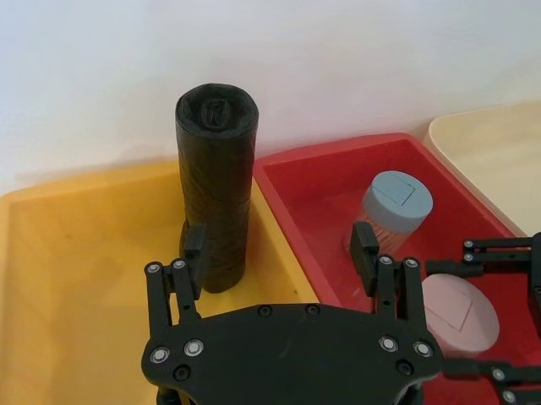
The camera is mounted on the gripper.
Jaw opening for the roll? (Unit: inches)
1.6 inches
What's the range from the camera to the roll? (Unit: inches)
7.3 inches
